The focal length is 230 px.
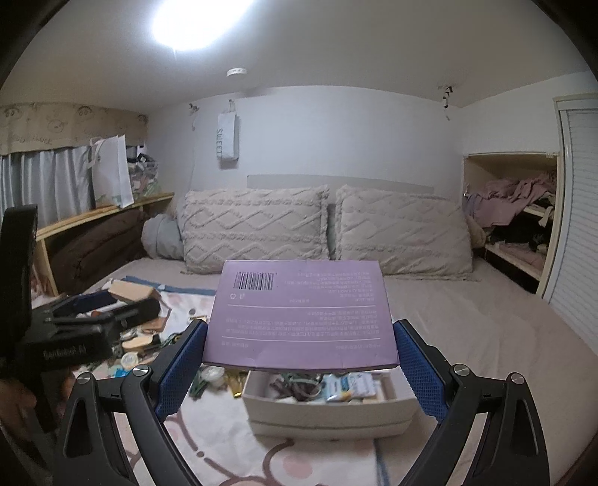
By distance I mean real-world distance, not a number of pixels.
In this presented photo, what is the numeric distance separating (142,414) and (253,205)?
95.8 centimetres

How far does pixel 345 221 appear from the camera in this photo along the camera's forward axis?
0.94 meters

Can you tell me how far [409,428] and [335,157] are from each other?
1.30m

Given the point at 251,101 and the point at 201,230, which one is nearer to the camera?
the point at 201,230

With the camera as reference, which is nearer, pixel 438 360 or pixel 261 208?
pixel 438 360

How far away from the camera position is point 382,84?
3.237ft

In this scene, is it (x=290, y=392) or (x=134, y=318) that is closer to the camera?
(x=134, y=318)

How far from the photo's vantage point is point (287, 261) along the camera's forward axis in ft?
0.43

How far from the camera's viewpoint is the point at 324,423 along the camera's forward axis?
272 millimetres

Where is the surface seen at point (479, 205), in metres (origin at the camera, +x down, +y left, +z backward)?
(-0.301, -1.035, -1.019)

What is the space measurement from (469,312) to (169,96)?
1.88 m

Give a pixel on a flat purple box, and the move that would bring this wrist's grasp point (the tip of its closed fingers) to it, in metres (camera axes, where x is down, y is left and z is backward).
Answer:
(301, 318), offset (-0.007, 0.001, 0.019)

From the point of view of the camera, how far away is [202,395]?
1.204 feet

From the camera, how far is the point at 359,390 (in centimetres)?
35.3

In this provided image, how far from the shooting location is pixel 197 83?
922 millimetres

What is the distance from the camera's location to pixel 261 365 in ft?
0.31

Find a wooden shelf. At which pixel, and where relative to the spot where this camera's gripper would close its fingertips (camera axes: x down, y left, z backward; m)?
(105, 213), offset (-0.248, 0.948, -0.670)

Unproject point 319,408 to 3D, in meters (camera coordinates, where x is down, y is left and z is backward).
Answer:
(0.200, -0.024, -0.259)

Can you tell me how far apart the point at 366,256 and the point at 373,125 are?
0.83 m
